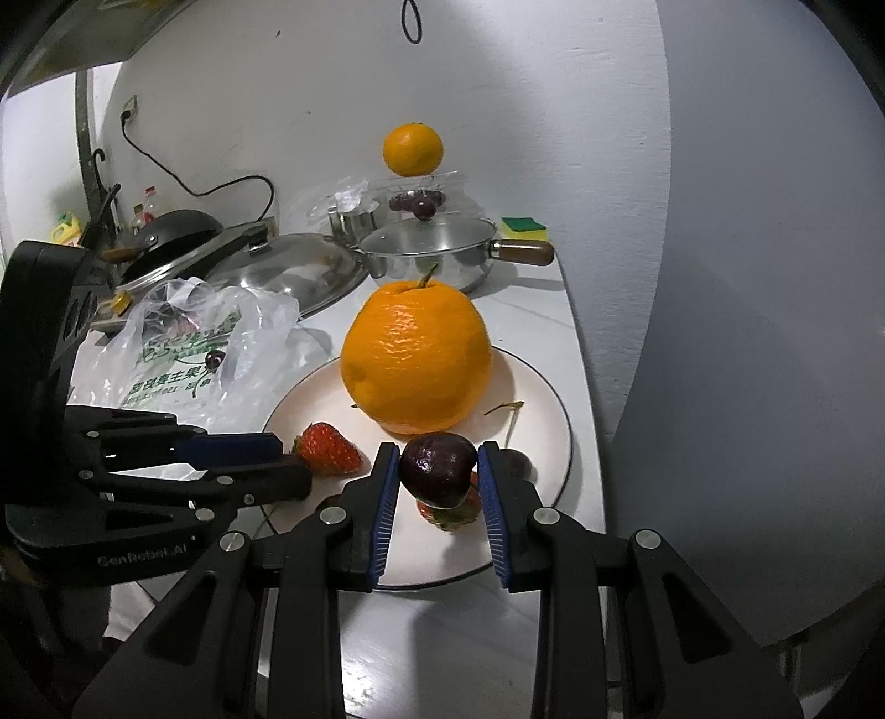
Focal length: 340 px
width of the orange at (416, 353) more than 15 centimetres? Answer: No.
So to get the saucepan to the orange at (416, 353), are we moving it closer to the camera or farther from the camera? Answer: Closer.
